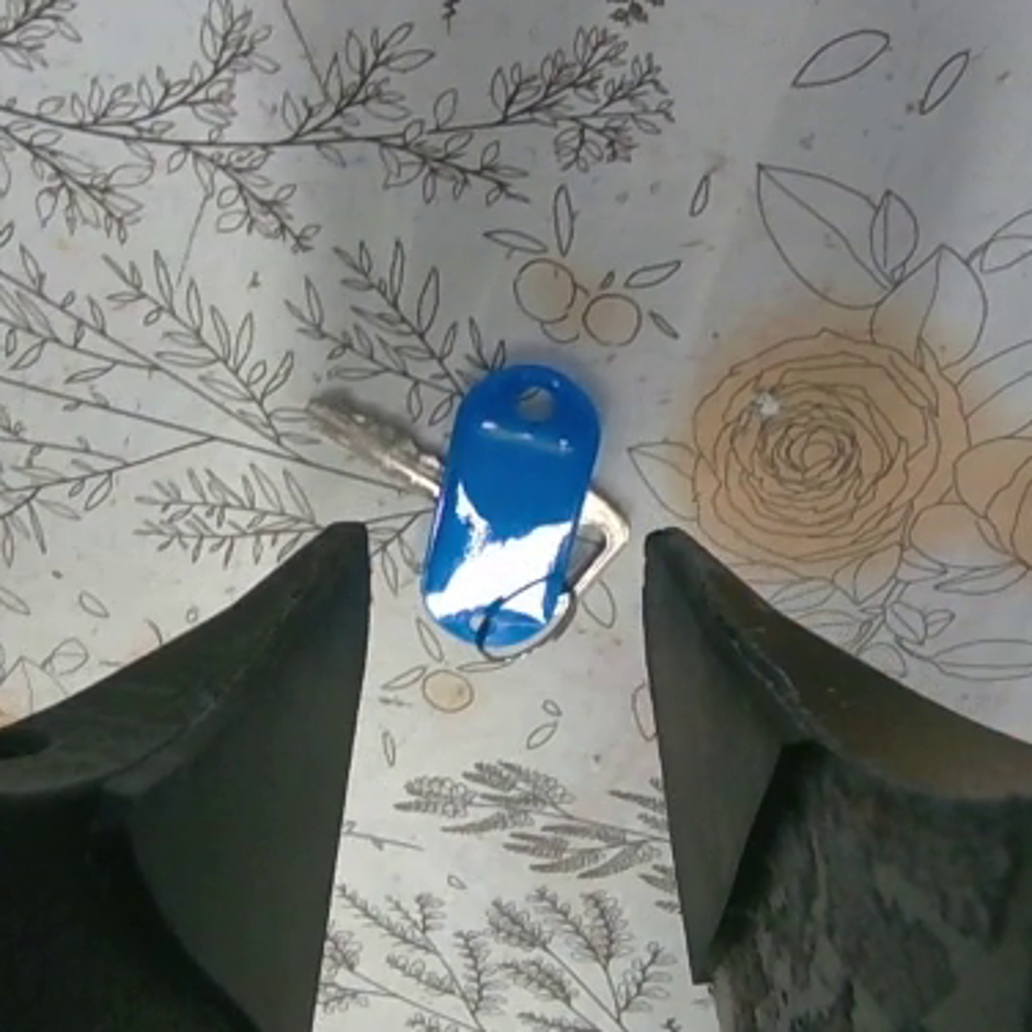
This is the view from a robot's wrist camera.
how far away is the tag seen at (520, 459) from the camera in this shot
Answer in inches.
approximately 6.3in
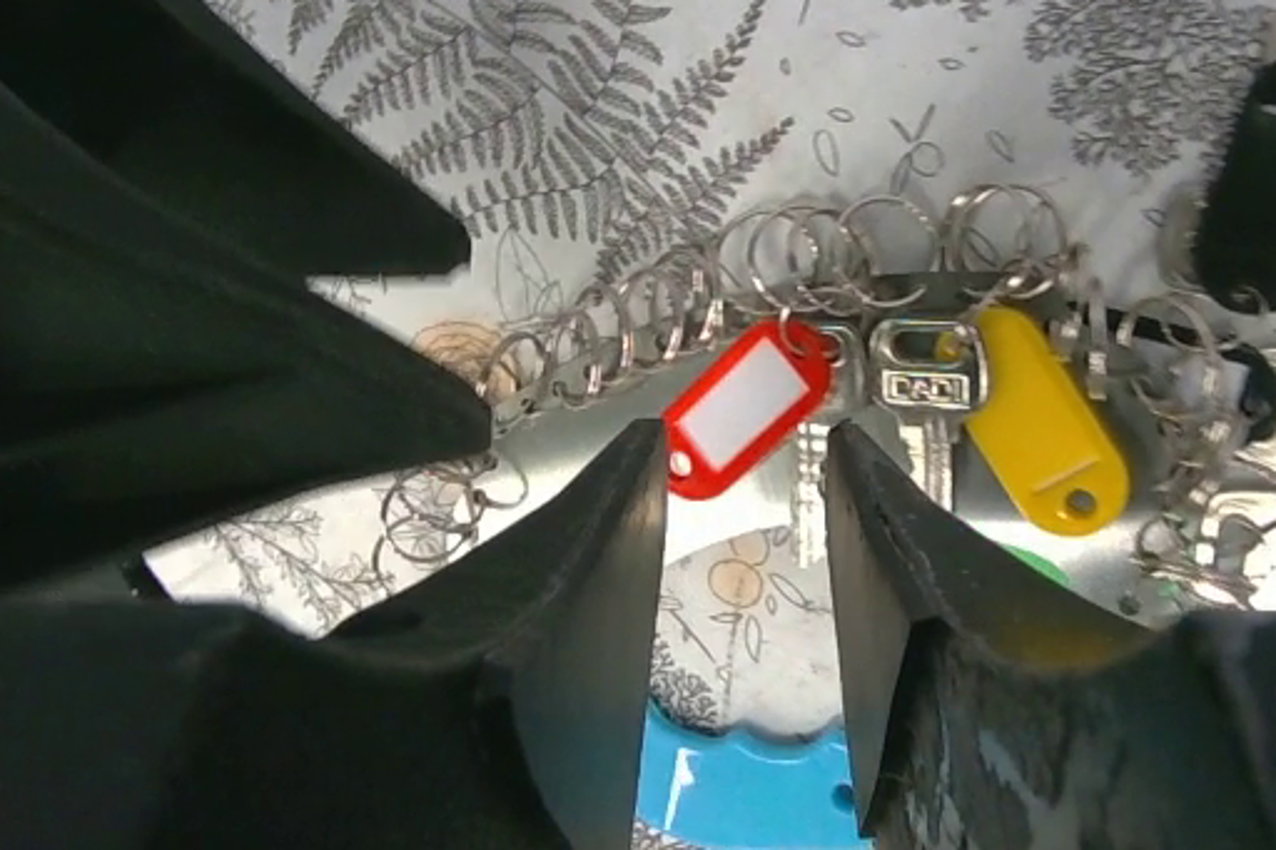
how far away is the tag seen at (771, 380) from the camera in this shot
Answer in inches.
approximately 8.1in
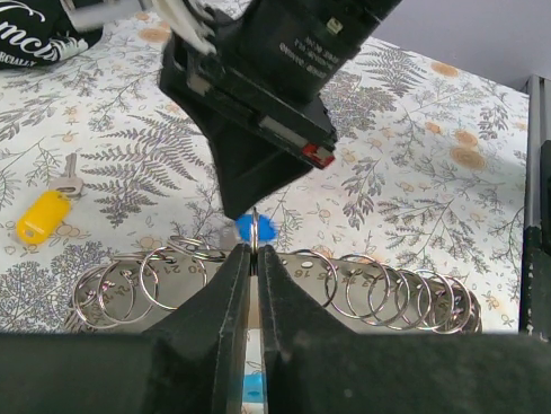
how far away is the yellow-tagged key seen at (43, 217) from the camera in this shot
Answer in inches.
approximately 12.1in
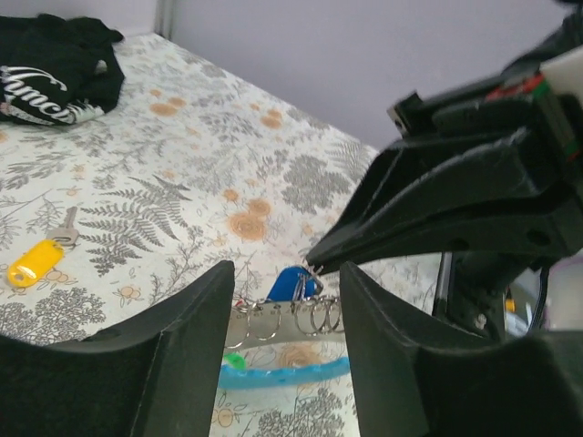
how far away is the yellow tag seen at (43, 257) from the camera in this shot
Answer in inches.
approximately 11.5in
